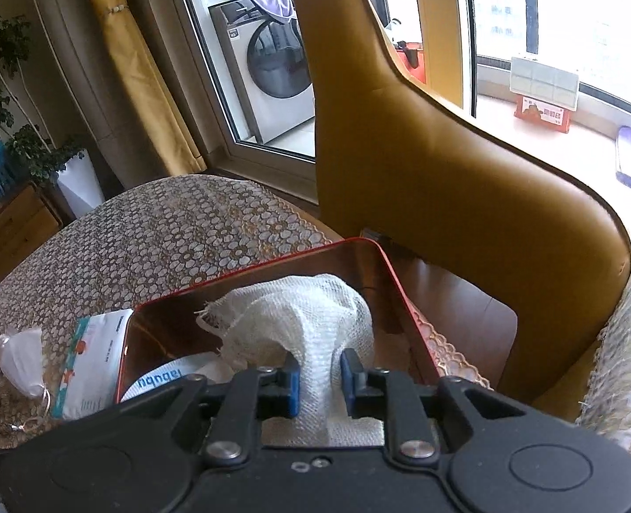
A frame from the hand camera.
From where this photo was taken, how far away is the surface at (110, 171)?
=> 1.522 m
Let me know the depth of the surface at (150, 152).
=> 1.418 m
Estimate, in the real 3D scene, the distance from the surface at (318, 234) to the surface at (110, 171).
=> 1.729 m
Checking: how far is the surface at (254, 298) from my camera right now?
=> 0.143 m
